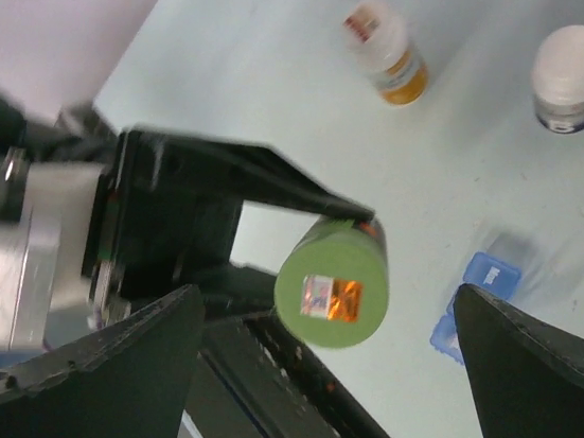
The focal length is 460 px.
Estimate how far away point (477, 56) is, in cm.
41.3
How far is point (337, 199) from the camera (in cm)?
24.4
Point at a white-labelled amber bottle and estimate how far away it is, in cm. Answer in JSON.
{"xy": [384, 49], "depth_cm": 35.5}
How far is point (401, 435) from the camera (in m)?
0.391
